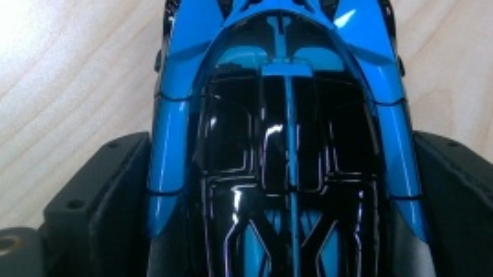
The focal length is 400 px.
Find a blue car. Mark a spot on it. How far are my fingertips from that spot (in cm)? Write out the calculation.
Where the fingertips would meet: at (274, 160), depth ≈ 11.4 cm
Blue car: at (292, 266), depth ≈ 7.1 cm
Forward = object depth - fingertip depth = 7.1 - 11.4 = -4.3 cm
Right of the fingertips ≈ 0.0 cm
Down from the fingertips ≈ 1.6 cm
Distance = √(forward² + right² + down²) = √((-4.3)² + 0.0² + 1.6²) = 4.6 cm
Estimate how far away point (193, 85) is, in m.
0.089
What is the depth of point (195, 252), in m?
0.074
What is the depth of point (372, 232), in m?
0.075
